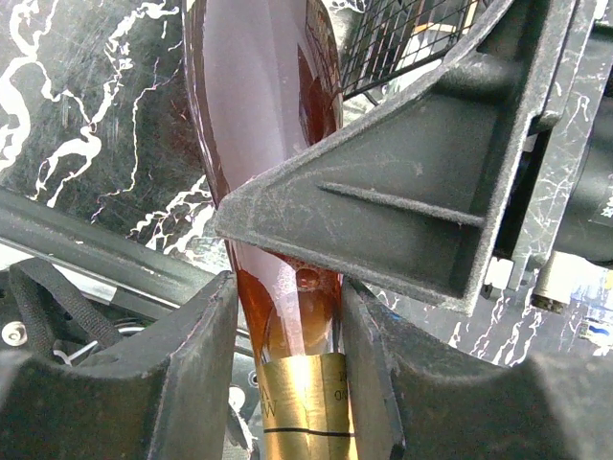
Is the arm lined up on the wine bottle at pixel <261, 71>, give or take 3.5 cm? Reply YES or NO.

NO

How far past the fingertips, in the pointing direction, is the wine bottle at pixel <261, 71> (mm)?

About 29 mm along the axis.

